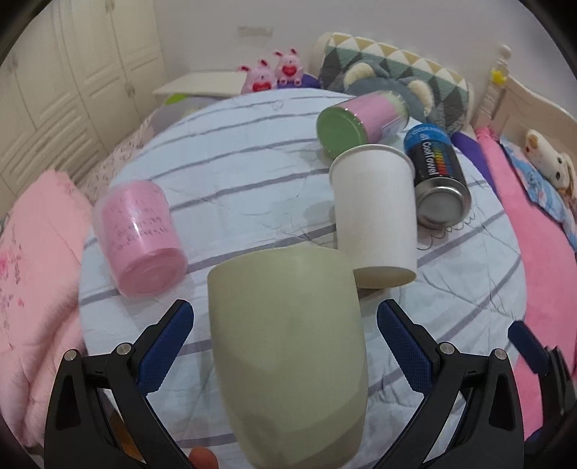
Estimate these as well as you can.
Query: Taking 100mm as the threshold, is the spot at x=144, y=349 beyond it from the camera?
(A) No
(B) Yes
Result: A
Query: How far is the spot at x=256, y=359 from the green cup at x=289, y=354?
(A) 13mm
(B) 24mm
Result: A
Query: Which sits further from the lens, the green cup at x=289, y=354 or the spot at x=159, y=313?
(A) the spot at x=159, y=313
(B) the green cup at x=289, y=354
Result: A
